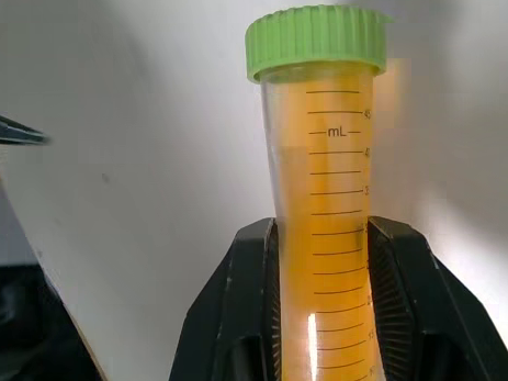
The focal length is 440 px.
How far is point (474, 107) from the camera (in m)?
0.11
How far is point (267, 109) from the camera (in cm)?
10.1
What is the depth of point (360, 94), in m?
0.10
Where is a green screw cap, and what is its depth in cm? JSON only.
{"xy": [306, 34], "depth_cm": 8.7}
